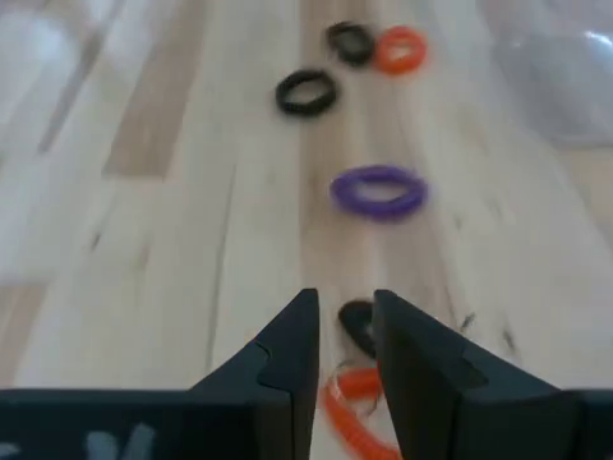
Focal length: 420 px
<question>To line the black keychain @ (303, 109) up vertically with the orange keychain @ (400, 37) in the picture, must the black keychain @ (303, 109) slide to the right?</question>
<answer>yes</answer>
<question>If the photo were cut vertically halfway between the black keychain @ (303, 109) and the orange keychain @ (400, 37), would the orange keychain @ (400, 37) be on the right or left piece?</question>
<answer>right</answer>
<question>Sorting the orange keychain @ (400, 37) and the black keychain @ (303, 109) by pixel row counted from the top, smallest first, which ends up first in the list: the orange keychain @ (400, 37) or the black keychain @ (303, 109)?</question>
<answer>the orange keychain</answer>
